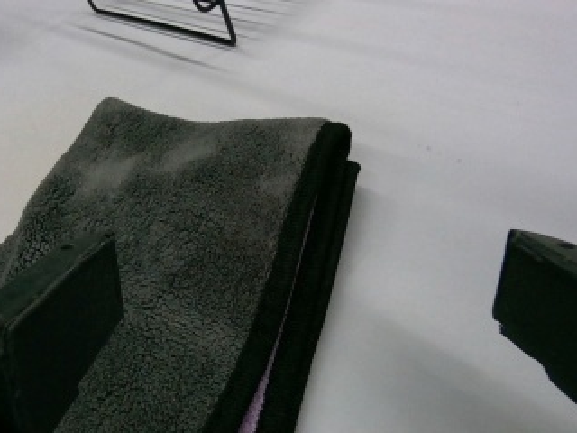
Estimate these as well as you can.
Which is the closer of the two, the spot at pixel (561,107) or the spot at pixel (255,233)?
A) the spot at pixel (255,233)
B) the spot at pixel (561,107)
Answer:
A
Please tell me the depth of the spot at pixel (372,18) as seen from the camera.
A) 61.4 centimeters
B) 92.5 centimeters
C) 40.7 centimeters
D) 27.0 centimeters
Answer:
D
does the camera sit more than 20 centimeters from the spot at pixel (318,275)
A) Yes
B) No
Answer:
B
